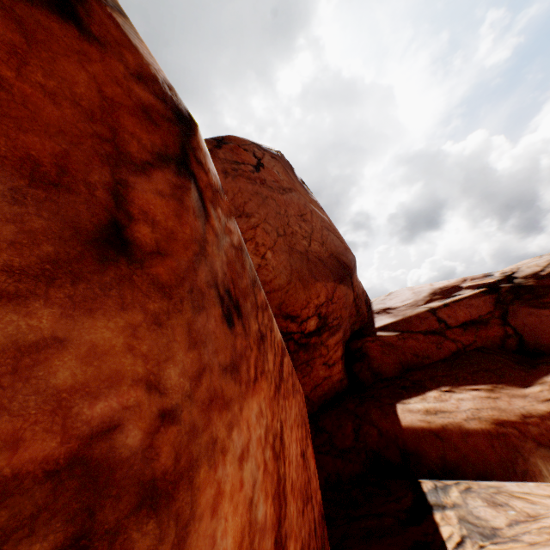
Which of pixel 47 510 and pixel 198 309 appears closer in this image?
pixel 47 510

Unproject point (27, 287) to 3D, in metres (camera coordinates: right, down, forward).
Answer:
(-0.91, 0.05, 1.01)

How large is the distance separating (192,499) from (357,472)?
25.8 ft

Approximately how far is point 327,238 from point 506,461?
28.3 ft

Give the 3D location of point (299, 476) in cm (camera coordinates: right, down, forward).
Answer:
(31, 254, 346)

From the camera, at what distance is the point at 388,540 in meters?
4.77

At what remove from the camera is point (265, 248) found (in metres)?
8.75

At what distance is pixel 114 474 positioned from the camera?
108cm

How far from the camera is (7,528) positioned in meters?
0.82

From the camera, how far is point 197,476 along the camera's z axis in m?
1.46

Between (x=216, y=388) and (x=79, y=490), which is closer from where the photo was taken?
(x=79, y=490)

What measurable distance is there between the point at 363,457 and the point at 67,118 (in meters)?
9.31

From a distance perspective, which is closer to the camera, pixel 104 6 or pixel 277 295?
pixel 104 6

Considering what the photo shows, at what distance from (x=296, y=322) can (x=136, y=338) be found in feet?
27.3

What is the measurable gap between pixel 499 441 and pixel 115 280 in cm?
981

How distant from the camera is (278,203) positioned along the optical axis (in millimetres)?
10594

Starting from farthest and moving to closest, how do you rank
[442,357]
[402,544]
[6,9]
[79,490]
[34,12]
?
[442,357] > [402,544] > [34,12] > [6,9] > [79,490]

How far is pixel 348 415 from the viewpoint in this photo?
9242 mm

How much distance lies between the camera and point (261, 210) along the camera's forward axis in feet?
30.2

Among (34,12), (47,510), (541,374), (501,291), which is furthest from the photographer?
(501,291)

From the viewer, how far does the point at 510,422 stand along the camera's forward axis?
294 inches

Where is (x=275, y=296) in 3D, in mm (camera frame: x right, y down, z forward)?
(14, 684, 8930)

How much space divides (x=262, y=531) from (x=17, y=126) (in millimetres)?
2955
